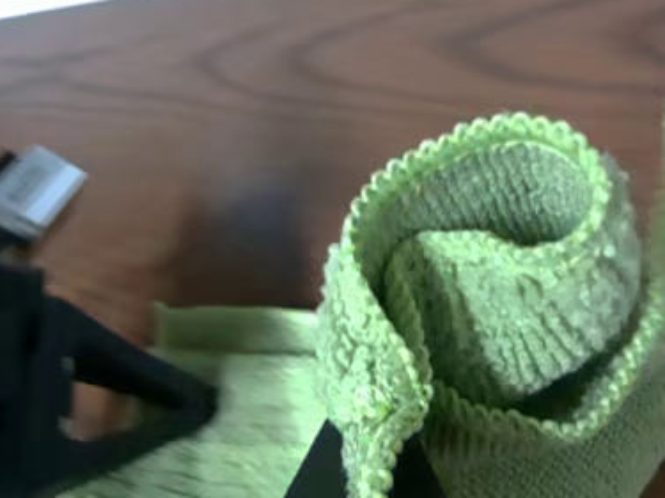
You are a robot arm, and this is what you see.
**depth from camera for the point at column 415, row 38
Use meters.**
Approx. 0.327 m.

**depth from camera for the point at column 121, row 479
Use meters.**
Approx. 0.232 m.

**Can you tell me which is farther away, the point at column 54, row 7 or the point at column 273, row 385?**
The point at column 54, row 7.

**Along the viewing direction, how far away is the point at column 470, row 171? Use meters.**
Approx. 0.100 m.

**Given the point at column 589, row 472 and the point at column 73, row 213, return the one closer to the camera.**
The point at column 589, row 472.

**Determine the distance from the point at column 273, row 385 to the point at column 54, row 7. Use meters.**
Approx. 0.586 m.

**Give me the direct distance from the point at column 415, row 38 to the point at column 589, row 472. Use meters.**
Approx. 0.269 m.

